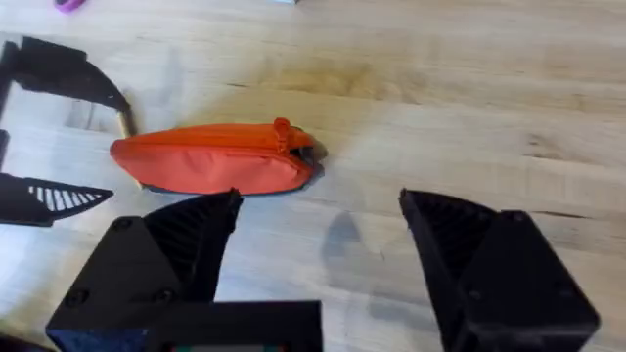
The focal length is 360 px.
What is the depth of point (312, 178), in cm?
43.4
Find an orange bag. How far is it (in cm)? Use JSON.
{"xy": [211, 157], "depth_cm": 37.0}
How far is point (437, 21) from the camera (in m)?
0.44
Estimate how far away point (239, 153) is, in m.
0.36
